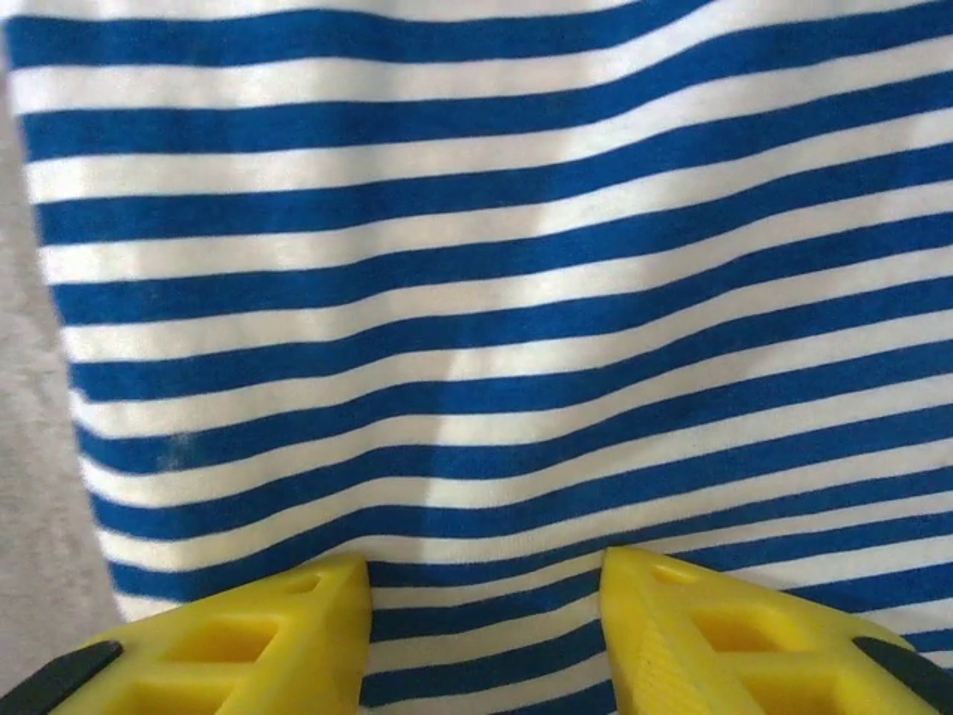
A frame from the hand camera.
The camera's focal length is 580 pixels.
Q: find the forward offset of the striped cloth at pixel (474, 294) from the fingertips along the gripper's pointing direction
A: 0.6 centimetres
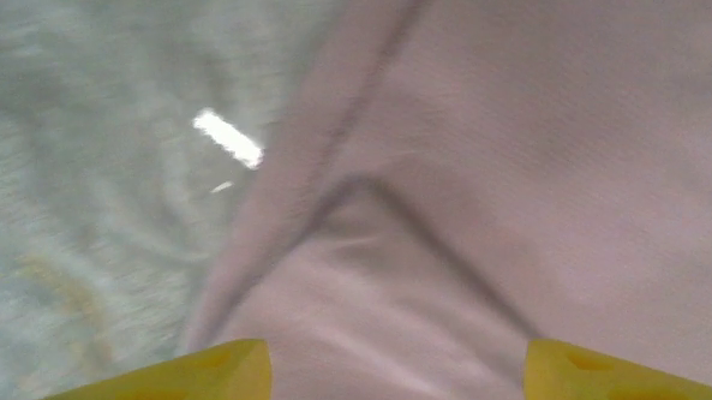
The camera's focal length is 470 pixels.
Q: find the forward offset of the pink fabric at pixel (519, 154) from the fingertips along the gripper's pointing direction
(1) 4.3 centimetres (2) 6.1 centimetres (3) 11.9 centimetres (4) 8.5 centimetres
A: (1)
